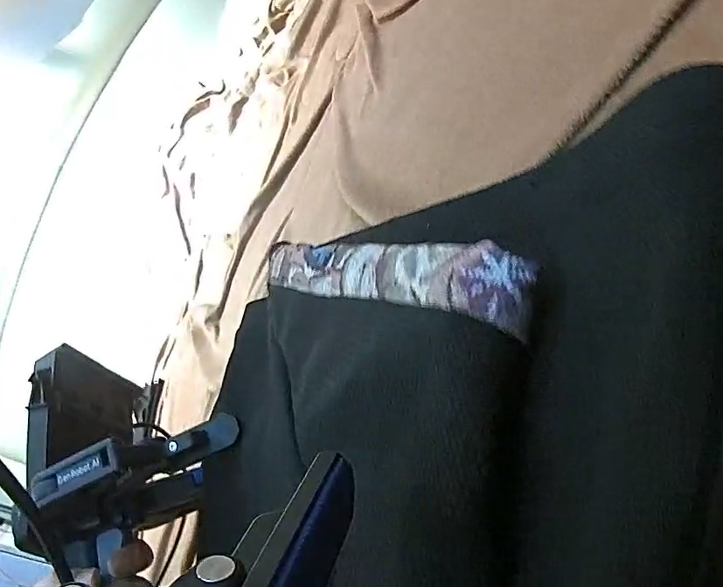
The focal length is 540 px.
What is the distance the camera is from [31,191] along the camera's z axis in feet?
4.076

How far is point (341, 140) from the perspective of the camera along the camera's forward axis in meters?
0.391

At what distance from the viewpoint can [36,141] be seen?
1.279 metres

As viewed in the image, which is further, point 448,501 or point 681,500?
point 448,501

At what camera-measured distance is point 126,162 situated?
1.357 metres

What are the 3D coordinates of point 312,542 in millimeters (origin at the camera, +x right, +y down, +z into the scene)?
(-10, 44, 93)

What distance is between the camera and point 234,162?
797mm

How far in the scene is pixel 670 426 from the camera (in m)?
0.082

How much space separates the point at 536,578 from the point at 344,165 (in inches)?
11.80

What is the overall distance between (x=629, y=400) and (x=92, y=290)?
134.2 cm

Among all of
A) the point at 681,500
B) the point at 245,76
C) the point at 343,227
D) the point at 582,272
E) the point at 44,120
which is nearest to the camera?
the point at 681,500

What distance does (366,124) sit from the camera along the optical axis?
14.13 inches

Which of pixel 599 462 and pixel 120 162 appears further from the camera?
pixel 120 162

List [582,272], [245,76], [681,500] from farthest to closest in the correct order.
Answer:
[245,76], [582,272], [681,500]

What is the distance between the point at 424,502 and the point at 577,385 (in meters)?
0.044

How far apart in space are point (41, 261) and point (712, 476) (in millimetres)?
1422

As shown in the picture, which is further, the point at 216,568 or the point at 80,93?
the point at 80,93

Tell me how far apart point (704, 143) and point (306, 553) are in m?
0.107

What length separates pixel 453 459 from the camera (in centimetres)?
11.9

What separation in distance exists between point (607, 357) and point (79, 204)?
1434 millimetres

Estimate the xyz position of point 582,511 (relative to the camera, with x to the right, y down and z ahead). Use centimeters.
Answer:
(4.1, 4.1, 9.4)

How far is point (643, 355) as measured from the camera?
92mm

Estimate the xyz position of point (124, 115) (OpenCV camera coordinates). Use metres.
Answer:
(-0.678, -0.489, 1.403)
